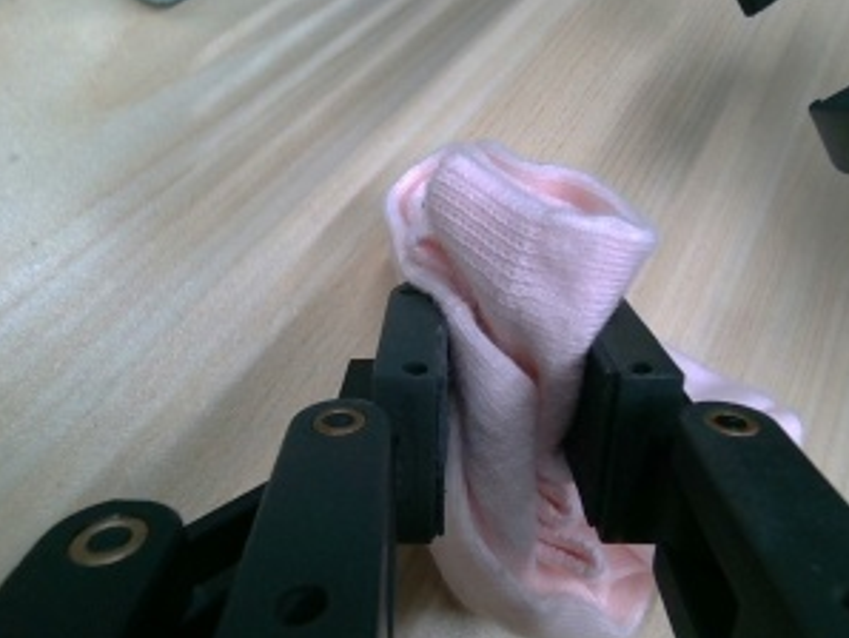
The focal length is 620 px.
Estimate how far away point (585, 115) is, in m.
0.163
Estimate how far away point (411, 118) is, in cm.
14.0
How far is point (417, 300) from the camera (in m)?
0.094
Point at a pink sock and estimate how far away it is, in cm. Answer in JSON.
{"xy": [522, 243], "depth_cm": 8.3}
